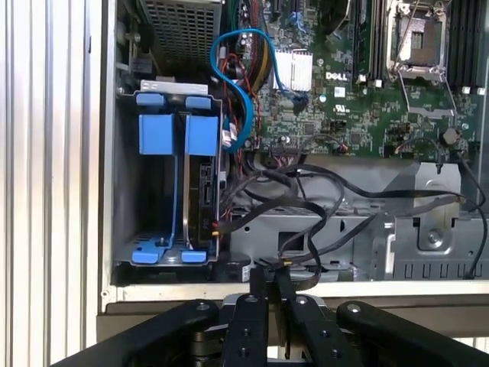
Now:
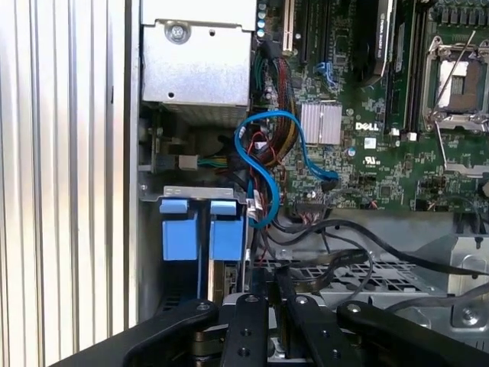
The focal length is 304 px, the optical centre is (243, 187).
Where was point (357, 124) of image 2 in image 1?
[327, 73]
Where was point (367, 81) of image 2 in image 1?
[334, 23]
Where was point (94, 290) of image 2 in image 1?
[68, 238]
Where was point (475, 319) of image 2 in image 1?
[440, 242]
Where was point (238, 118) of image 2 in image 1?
[214, 38]
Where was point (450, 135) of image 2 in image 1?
[412, 86]
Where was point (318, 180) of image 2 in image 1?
[291, 125]
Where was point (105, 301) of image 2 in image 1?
[79, 250]
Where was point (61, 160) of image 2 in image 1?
[37, 104]
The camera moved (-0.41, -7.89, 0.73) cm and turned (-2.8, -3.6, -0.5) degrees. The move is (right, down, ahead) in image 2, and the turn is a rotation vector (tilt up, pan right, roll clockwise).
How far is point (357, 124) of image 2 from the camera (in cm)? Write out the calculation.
Same point in image 1: (327, 73)
Lens distortion: small
With the camera's turn undone = (327, 73) rotated by (2.8, 3.6, 0.5) degrees = (351, 54)
Disparity in y = 54 - 124 = -70 px
Pixels from centre = 54 - 187 = -133 px
Depth = (focal length · move down - pixels from centre · move ahead) / disparity = (304 · (-7.89) - (-133) · 0.73) / (-70) = (-2398.56 - (-97.09)) / (-70) = -2301.47 / (-70) = 32.9 cm
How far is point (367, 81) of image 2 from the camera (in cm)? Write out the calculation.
Same point in image 1: (334, 23)
Lens distortion: small
With the camera's turn undone = (334, 23) rotated by (2.8, 3.6, 0.5) degrees = (360, 0)
Disparity in y = 0 - 81 = -81 px
Pixels from centre = 0 - 187 = -187 px
Depth = (focal length · move down - pixels from centre · move ahead) / disparity = (304 · (-7.89) - (-187) · 0.73) / (-81) = (-2398.56 - (-136.51)) / (-81) = -2262.05 / (-81) = 27.9 cm
